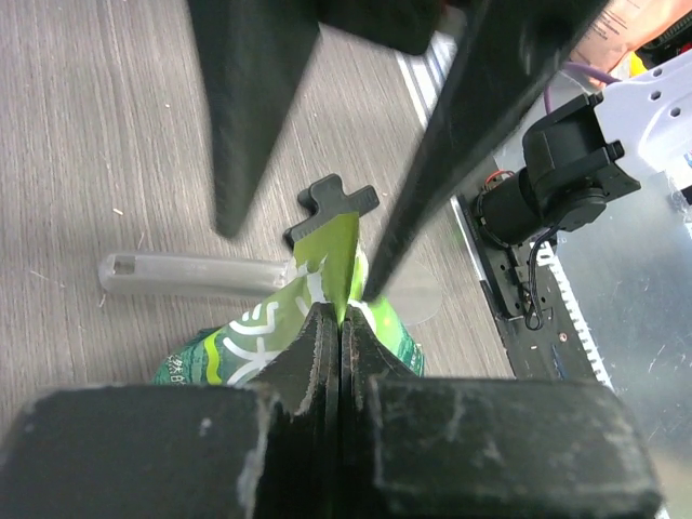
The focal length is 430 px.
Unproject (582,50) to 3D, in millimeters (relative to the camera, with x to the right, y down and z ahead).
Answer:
(361, -324, 643)

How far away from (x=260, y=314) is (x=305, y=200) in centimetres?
19.7

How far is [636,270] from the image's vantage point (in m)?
0.542

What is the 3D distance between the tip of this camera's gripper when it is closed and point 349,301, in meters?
0.007

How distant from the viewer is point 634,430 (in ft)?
0.107

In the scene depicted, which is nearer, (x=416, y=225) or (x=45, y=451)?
(x=45, y=451)

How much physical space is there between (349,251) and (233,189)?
43mm

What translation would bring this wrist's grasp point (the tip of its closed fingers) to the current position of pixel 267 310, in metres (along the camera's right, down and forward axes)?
(-0.029, 0.002, 0.022)

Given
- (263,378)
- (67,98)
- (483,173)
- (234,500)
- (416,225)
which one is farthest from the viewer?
(483,173)

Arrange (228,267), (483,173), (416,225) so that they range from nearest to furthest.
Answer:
(416,225), (228,267), (483,173)

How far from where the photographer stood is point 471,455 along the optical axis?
31 mm

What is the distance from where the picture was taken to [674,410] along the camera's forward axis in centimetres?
47.1

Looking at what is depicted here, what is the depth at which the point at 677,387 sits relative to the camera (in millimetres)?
488

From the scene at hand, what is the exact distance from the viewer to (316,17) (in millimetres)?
129

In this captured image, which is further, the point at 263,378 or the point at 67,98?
the point at 67,98

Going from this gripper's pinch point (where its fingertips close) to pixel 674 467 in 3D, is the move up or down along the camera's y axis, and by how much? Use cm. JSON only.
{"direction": "down", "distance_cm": 19.5}

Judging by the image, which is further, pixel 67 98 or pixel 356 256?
pixel 67 98

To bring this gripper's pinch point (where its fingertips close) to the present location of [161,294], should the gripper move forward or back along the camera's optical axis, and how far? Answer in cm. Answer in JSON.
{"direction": "forward", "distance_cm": 13.0}

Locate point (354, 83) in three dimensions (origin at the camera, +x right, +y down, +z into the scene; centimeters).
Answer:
(0.7, -18.6, 44.2)

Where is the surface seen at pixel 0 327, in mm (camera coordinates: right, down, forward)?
(-195, 37, 236)

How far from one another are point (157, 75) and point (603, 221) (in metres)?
0.542

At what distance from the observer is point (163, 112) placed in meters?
0.331

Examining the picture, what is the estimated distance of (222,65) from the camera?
0.319 ft

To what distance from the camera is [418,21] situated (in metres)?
0.121

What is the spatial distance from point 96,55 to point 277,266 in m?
0.222

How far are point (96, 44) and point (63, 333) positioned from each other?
22.8cm
